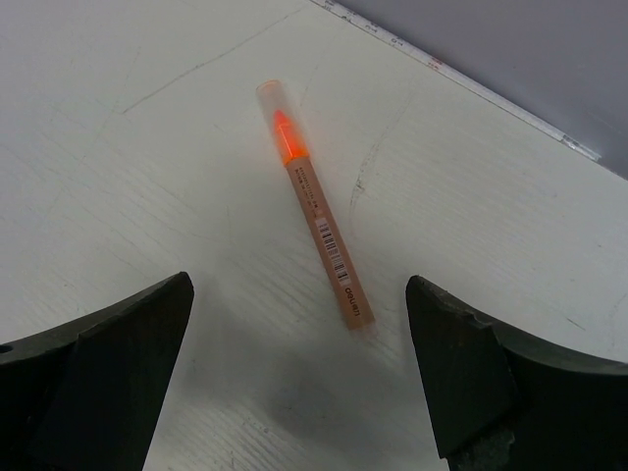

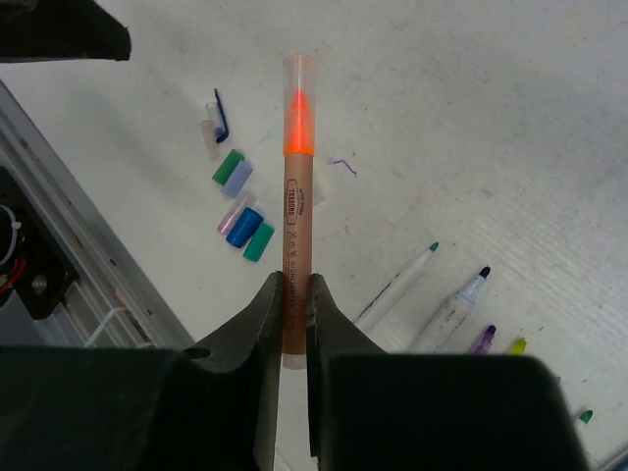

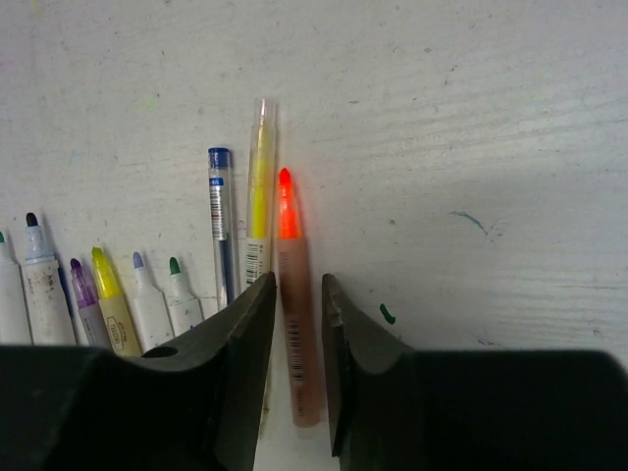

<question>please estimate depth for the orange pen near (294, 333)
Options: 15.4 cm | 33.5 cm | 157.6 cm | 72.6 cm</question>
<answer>15.4 cm</answer>
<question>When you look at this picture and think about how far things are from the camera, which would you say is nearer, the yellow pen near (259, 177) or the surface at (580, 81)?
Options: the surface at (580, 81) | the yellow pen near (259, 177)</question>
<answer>the surface at (580, 81)</answer>
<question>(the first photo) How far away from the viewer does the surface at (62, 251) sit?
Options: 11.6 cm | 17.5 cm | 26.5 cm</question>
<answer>17.5 cm</answer>
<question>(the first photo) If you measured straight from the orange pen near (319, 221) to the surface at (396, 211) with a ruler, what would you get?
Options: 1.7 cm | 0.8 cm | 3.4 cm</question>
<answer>3.4 cm</answer>
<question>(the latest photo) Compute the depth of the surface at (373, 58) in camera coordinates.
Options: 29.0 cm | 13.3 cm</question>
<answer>13.3 cm</answer>
